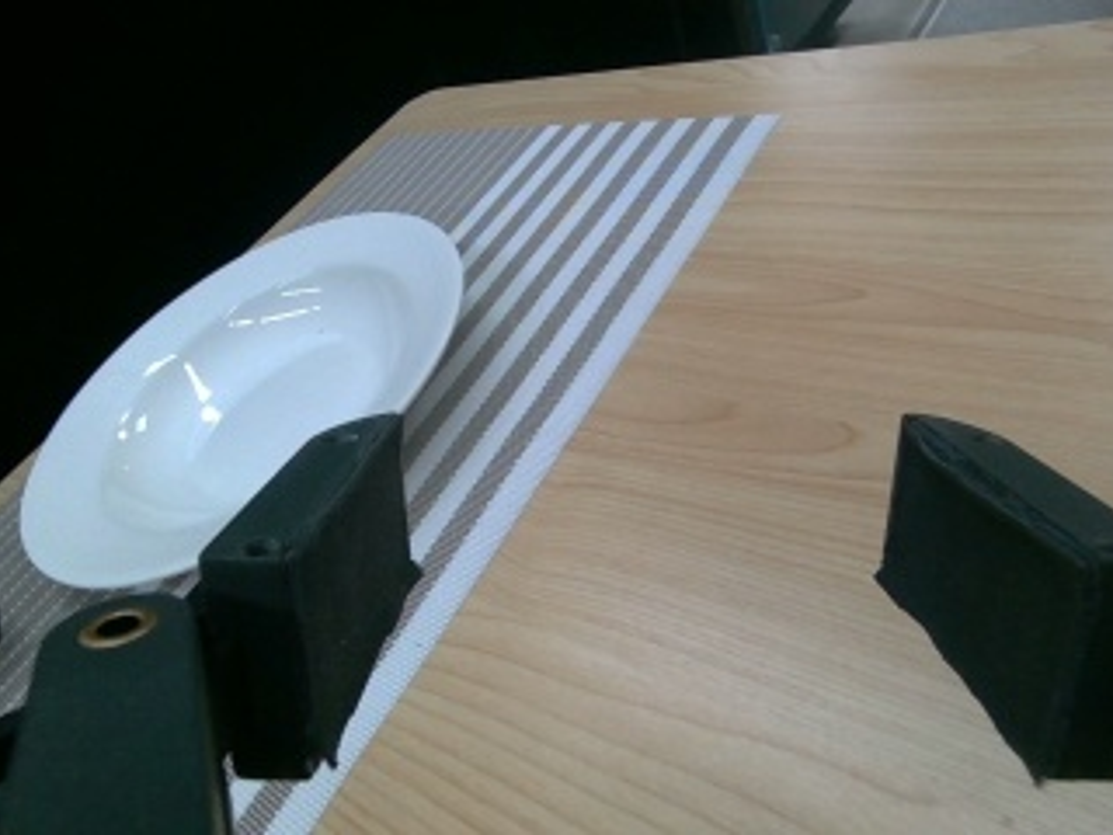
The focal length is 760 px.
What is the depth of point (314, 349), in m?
0.369
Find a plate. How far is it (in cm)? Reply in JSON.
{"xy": [293, 349], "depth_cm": 37.3}
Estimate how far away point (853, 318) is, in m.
0.266
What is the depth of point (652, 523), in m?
0.238
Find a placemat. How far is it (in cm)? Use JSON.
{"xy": [575, 207], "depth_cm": 38.5}
